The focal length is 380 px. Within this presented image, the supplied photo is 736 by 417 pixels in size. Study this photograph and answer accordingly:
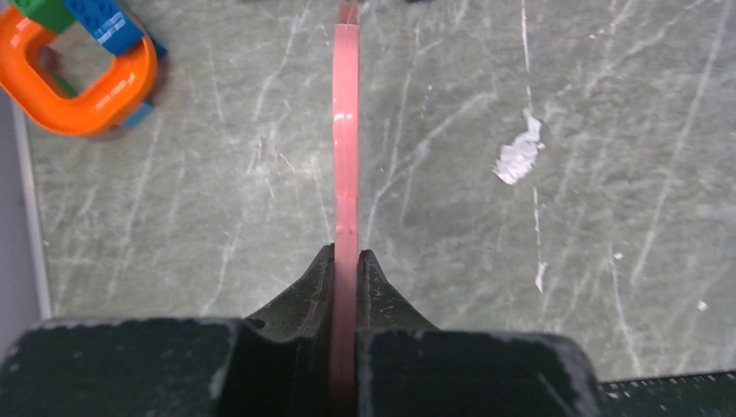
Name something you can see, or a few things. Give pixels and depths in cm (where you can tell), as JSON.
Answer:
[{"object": "orange ring", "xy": [82, 82]}, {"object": "tiny white shred", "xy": [539, 276], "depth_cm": 38.9}]

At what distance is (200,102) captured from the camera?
0.372 meters

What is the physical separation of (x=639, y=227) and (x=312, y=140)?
1.150 ft

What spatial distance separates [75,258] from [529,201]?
1.537 ft

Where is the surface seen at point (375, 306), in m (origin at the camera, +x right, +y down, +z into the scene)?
(0.002, 0.022, 0.087)

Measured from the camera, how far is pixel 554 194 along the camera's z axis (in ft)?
1.261

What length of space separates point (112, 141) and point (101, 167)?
0.028 m

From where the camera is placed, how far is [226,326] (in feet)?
0.115

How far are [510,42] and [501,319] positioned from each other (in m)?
0.284

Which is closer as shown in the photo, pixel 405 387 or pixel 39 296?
pixel 405 387

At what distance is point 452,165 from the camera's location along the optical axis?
15.00 inches

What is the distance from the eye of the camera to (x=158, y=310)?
38.3 cm

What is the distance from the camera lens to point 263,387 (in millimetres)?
44

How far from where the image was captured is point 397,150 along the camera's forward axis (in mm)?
379

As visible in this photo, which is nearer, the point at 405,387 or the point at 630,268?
the point at 405,387

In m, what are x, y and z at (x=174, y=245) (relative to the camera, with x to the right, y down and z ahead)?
(-0.196, 0.035, 0.380)

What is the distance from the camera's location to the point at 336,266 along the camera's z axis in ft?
0.381
